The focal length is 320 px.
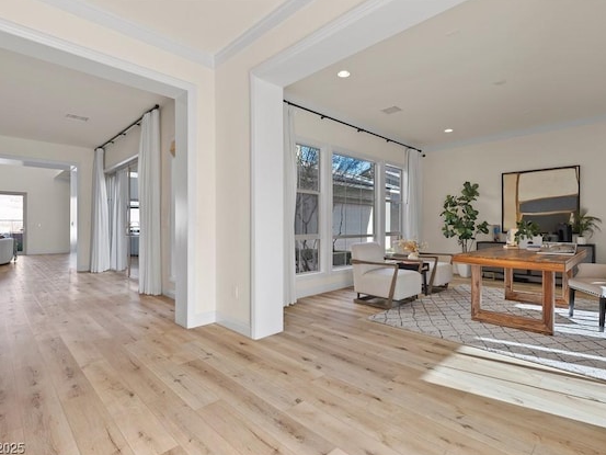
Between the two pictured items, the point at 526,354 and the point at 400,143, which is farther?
the point at 400,143

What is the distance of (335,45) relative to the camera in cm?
248

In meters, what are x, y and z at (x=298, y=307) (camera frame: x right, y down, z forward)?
(-0.05, 1.03, 4.14)

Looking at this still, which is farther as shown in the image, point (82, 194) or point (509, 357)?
point (82, 194)

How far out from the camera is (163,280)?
192 inches

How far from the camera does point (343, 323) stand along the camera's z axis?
341cm

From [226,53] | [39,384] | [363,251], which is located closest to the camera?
[39,384]

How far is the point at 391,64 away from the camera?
3.53m

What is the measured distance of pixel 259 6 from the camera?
267cm

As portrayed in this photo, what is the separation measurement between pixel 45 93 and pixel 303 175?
366 cm

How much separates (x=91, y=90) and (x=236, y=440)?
463 cm

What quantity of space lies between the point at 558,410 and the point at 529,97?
4224 mm

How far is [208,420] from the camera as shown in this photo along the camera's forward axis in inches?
68.9

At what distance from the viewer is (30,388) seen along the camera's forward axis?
6.90 feet

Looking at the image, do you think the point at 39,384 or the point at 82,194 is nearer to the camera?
the point at 39,384

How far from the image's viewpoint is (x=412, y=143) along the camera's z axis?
687 cm

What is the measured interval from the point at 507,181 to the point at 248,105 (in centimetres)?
548

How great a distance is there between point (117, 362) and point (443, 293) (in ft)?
14.1

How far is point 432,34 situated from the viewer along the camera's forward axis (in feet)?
9.73

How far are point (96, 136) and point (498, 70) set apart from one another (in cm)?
693

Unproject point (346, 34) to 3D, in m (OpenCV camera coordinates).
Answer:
(0.33, -1.41, 2.34)

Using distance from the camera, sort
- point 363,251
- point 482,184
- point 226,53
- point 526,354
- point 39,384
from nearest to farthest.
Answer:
point 39,384 → point 526,354 → point 226,53 → point 363,251 → point 482,184

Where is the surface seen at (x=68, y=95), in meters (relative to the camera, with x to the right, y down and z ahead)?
(-3.20, -1.80, 4.52)
